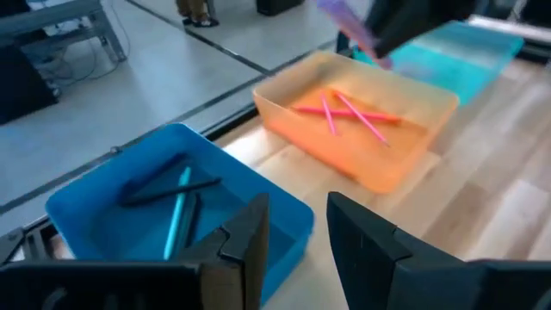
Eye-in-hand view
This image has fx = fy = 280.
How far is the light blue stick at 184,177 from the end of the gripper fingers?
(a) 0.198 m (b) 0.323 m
(b)
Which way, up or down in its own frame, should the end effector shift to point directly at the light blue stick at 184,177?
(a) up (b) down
(b)
